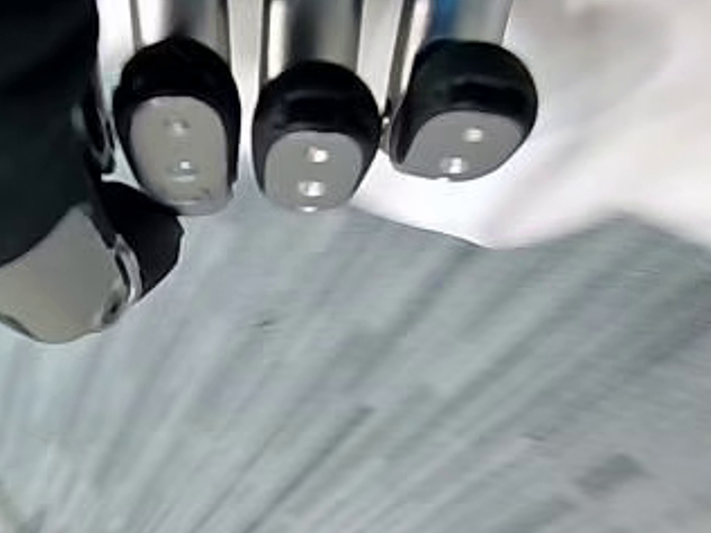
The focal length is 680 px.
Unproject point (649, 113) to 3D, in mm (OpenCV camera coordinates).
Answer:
(95, -50, 244)

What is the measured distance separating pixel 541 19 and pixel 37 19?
19.8 cm

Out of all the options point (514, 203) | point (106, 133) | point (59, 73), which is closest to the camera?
point (59, 73)

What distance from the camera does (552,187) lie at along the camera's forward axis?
0.879 feet

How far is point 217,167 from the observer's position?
10.5 cm

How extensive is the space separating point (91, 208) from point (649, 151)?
0.213m

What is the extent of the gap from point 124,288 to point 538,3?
6.87 inches

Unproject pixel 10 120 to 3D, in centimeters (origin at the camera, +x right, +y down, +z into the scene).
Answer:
(-3.6, -1.6, 6.7)

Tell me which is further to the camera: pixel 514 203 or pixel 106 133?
pixel 514 203

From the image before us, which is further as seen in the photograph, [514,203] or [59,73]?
[514,203]

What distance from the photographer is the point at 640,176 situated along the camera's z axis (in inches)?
10.20

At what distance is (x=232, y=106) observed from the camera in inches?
4.01

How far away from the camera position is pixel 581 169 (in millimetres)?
259

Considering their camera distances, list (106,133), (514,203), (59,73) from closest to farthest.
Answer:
(59,73) → (106,133) → (514,203)

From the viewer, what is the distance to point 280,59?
11.5cm

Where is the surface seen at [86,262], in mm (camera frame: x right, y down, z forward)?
(-40, -1, 97)

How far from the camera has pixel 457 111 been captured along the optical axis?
0.341 feet

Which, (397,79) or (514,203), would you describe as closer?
(397,79)

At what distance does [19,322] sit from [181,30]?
0.052 meters

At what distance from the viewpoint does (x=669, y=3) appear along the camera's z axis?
8.72 inches

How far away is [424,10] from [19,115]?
0.202 ft

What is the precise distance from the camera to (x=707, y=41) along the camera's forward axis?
0.227m

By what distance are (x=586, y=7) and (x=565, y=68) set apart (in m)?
0.020
